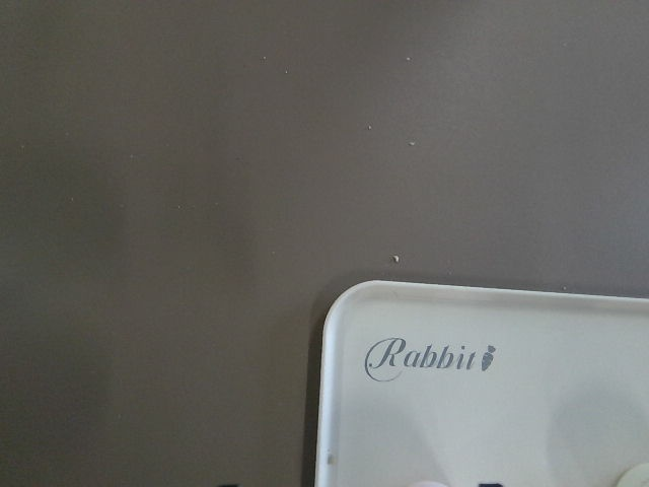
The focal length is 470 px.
(1) Compute the depth of pixel x=291, y=186 in camera coordinates. [millimeters]
Solution: 310 millimeters
(2) Answer this for the image: pixel x=629, y=86 closer to the camera than pixel x=173, y=315? Answer yes or no.
Solution: no
(3) Does pixel x=28, y=266 lie beyond 600 millimeters of the camera? Answer yes or no.
Solution: no
